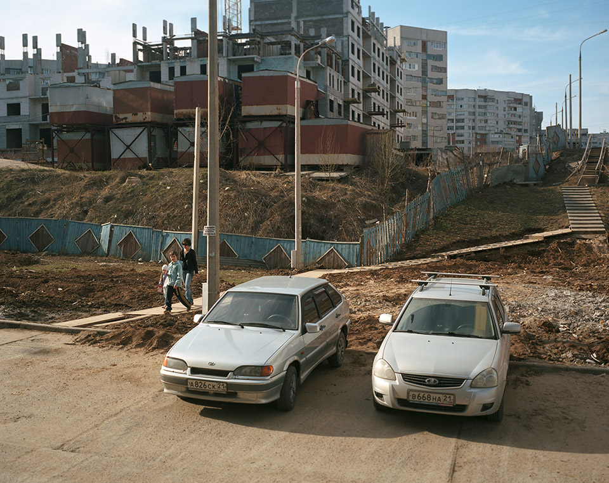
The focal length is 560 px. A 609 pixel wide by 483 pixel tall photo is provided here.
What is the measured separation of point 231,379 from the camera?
282 inches

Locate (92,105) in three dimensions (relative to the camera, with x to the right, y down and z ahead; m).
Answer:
(-18.14, -11.64, 48.22)

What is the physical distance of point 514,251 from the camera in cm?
2386

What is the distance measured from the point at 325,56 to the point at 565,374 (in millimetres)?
53243

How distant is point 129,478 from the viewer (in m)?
5.71

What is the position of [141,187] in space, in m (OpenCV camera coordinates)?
(-10.91, -3.60, 37.56)

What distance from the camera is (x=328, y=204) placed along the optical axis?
33031mm

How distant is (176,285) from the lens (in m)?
13.5

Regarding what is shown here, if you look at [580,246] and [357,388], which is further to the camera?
[580,246]

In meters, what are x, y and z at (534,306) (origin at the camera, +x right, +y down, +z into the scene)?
(5.55, 1.58, 13.58)

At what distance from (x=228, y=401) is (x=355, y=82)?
64326mm

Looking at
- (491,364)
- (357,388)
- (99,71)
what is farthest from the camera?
(99,71)

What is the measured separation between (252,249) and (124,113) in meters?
26.2

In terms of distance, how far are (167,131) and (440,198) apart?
2531 cm

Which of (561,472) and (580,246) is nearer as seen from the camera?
(561,472)

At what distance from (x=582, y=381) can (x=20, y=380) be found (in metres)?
8.97

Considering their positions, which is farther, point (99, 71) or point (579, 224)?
point (99, 71)

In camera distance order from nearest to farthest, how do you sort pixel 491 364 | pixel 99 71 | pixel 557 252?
pixel 491 364
pixel 557 252
pixel 99 71

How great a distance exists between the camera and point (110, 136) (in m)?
46.2

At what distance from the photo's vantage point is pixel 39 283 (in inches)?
722

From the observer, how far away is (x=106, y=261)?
2714 cm

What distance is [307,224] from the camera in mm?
30703

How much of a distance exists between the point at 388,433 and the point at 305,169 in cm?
3668
